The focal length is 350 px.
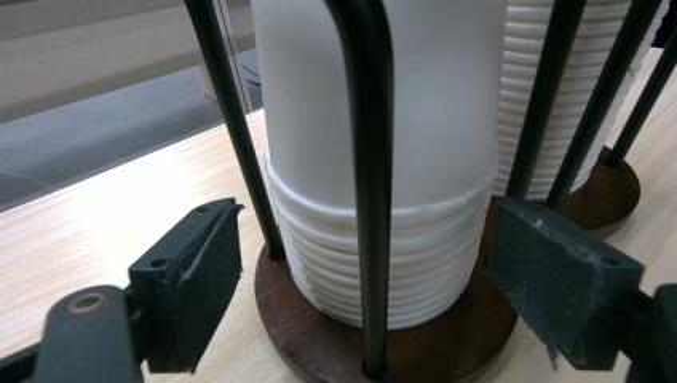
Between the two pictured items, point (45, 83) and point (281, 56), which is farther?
point (45, 83)

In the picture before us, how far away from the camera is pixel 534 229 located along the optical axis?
77 millimetres

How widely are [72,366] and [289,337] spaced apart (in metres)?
0.08

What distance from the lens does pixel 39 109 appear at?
1111 millimetres

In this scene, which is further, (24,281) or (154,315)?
(24,281)

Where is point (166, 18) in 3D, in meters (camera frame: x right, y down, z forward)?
(-0.589, -0.596, 1.179)

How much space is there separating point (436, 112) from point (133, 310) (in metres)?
0.07

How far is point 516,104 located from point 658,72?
0.238 ft

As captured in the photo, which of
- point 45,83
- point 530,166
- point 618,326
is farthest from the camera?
point 45,83

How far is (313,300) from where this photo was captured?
125 millimetres

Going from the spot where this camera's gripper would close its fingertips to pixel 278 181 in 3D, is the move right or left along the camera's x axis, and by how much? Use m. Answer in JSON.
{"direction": "left", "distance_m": 0.025}

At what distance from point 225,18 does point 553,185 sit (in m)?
1.38

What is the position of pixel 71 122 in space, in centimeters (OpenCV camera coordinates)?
(-135.2, -35.3, 173.5)

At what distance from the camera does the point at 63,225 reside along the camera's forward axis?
0.638 feet

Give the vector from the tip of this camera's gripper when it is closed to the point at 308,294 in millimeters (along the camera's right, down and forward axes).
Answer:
(-20, 30, 13)

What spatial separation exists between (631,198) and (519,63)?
9.4cm

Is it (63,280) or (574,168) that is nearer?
(574,168)

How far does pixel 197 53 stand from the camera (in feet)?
4.25

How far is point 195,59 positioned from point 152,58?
0.15 m

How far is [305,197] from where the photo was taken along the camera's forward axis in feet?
0.31

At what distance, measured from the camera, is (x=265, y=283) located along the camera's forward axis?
0.458 ft

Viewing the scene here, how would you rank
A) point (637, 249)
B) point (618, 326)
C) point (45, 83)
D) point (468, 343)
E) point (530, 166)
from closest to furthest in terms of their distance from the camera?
point (618, 326) < point (530, 166) < point (468, 343) < point (637, 249) < point (45, 83)

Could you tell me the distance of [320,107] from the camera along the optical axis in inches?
3.03

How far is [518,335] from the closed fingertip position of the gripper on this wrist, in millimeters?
74

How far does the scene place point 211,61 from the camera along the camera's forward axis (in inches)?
3.73

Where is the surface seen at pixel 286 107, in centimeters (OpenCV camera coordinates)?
(-1.1, -1.7, 7.1)

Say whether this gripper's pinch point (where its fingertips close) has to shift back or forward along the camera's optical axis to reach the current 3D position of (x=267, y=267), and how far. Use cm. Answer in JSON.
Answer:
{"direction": "forward", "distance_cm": 3.2}
